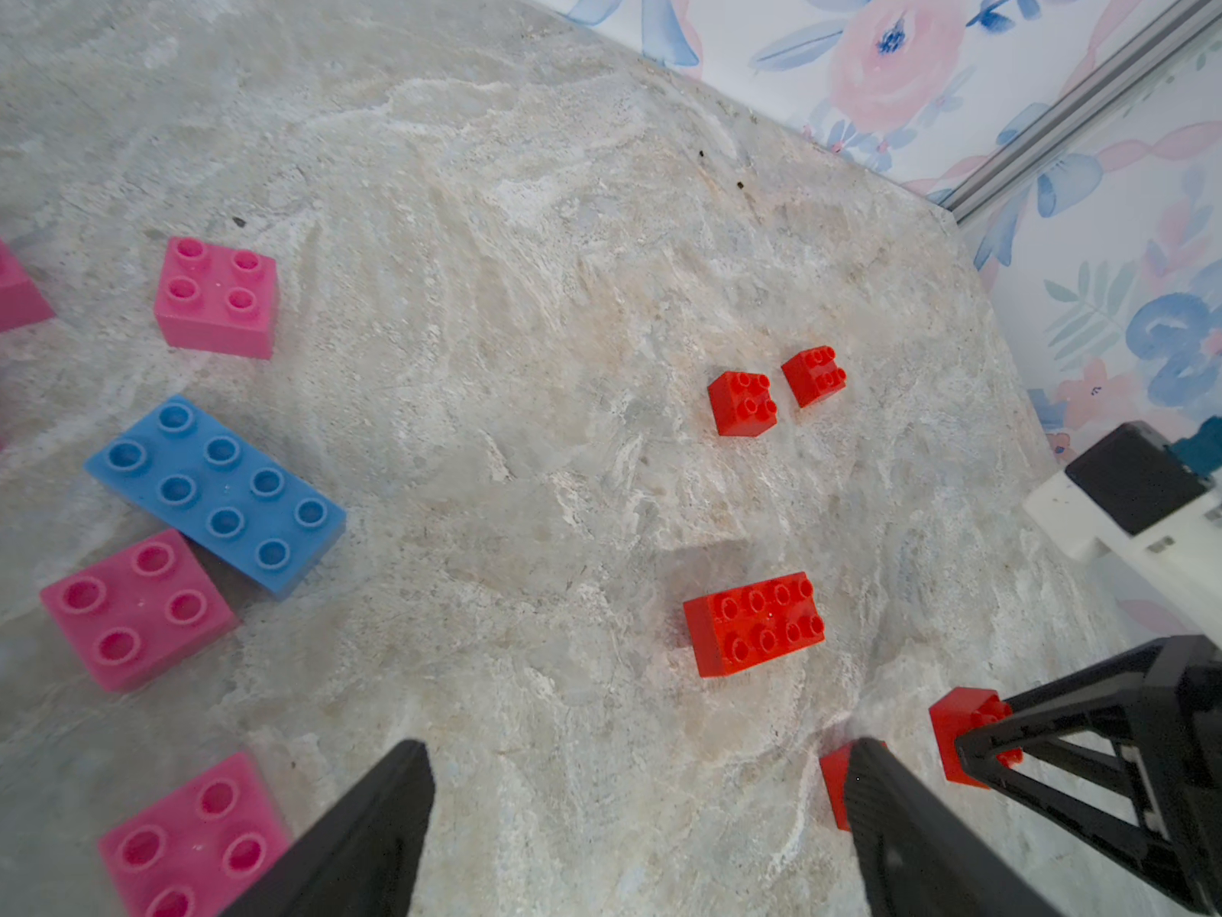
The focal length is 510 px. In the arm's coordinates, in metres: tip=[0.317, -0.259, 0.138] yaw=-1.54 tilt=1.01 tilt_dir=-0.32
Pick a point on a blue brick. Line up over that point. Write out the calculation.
Blue brick: at (180, 466)
Spot straight below the gripper: (481, 746)
Error right in the image ≈ -0.110 m
Error up in the image ≈ 0.075 m
Image right, in the arm's axes = (cos(yaw), sin(yaw)) = (cos(-1.54), sin(-1.54)) = (0.031, -1.000)
Image up, in the arm's axes = (-sin(yaw), cos(yaw)) = (1.000, 0.031)
Move = error right × image right + error up × image up = -0.110 × (0.031, -1.000) + 0.075 × (1.000, 0.031) = (0.072, 0.112) m
Goal = tip + move = (0.317, -0.259) + (0.072, 0.112) = (0.389, -0.147) m
Distance to move = √(0.072² + 0.112²) = 0.133 m
Lined up to begin with (within 0.02 m)? 0.133 ≥ 0.02, so no
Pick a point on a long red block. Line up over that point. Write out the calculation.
Long red block: at (751, 625)
Spot straight below the gripper: (481, 746)
Error right in the image ≈ 0.102 m
Error up in the image ≈ 0.045 m
Image right, in the arm's axes = (cos(yaw), sin(yaw)) = (cos(-1.54), sin(-1.54)) = (0.031, -1.000)
Image up, in the arm's axes = (-sin(yaw), cos(yaw)) = (1.000, 0.031)
Move = error right × image right + error up × image up = 0.102 × (0.031, -1.000) + 0.045 × (1.000, 0.031) = (0.048, -0.101) m
Goal = tip + move = (0.317, -0.259) + (0.048, -0.101) = (0.365, -0.360) m
Distance to move = √(0.048² + (-0.101)²) = 0.112 m
Lined up to begin with (within 0.02 m)? 0.112 ≥ 0.02, so no
